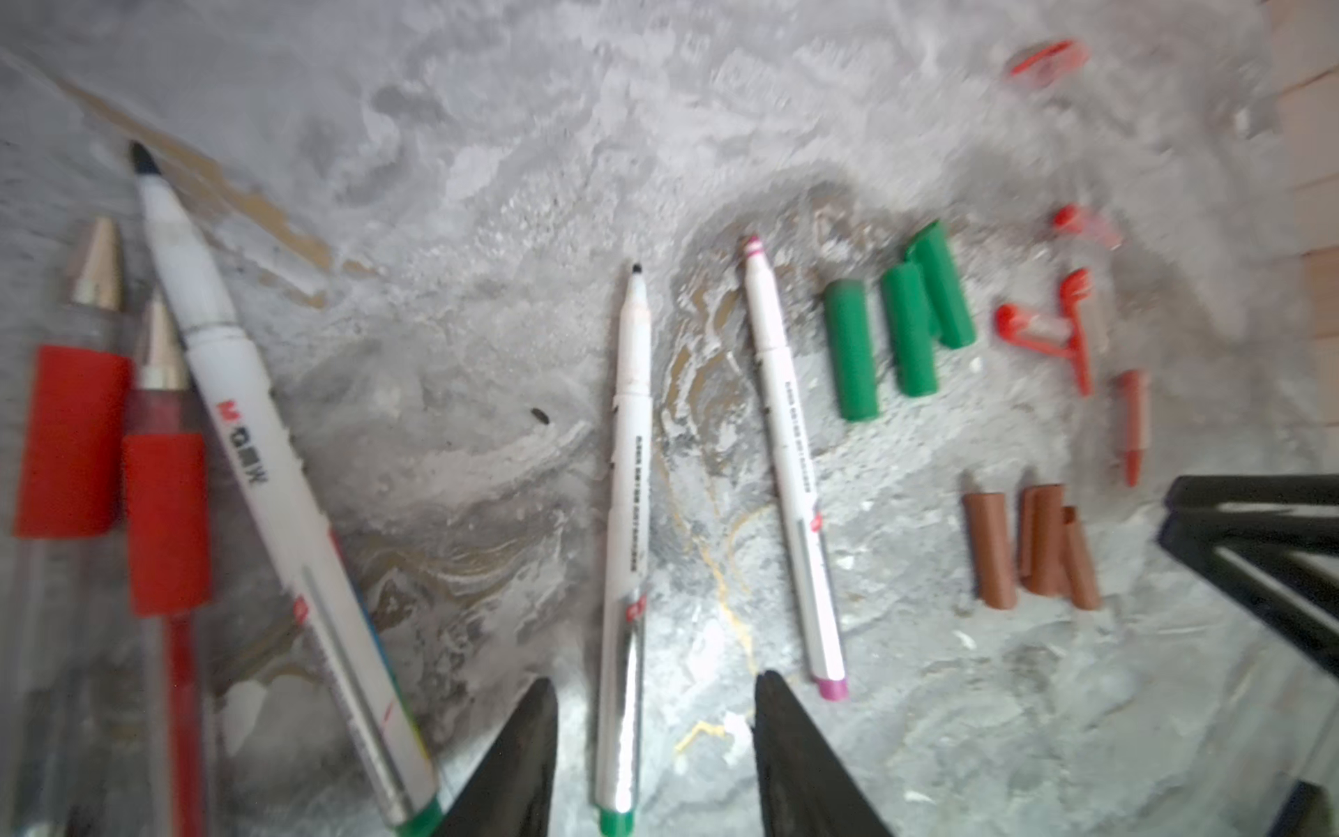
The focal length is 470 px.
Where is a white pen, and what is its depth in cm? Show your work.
Pixel: (797, 480)
Endpoints: (757, 237), (831, 700)
Span in the image = sqrt((831 - 757)^2 + (700 - 237)^2) = 469 px
Real span: about 12.8 cm
Depth = focal length * real span / span in the image = 470 * 12.8 / 469 = 12.8 cm
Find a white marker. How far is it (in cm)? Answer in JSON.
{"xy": [230, 376], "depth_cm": 8.5}
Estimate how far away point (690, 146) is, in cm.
13.1
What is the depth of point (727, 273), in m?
0.135
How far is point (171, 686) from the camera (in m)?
0.084
